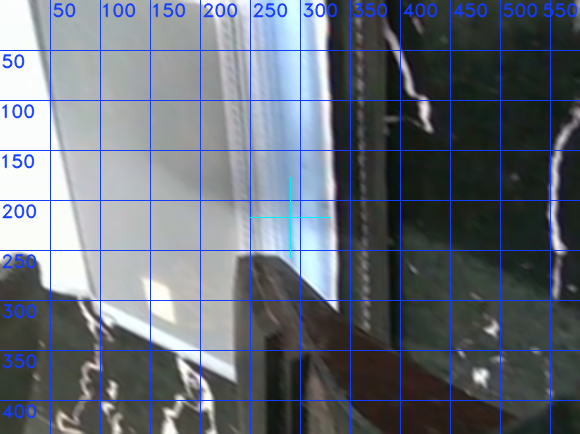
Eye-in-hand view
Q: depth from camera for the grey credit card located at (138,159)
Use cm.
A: 17.8cm
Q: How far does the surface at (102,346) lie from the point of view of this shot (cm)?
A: 24.7cm
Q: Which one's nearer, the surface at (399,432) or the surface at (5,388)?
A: the surface at (399,432)
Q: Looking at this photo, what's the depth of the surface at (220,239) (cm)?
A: 17.6cm
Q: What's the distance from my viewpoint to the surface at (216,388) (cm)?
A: 22.8cm
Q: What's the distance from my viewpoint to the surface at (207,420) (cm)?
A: 23.7cm
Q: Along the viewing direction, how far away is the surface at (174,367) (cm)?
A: 23.3cm
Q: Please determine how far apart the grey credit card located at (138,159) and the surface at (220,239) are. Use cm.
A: 2.5cm
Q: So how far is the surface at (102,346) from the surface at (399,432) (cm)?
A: 18.8cm
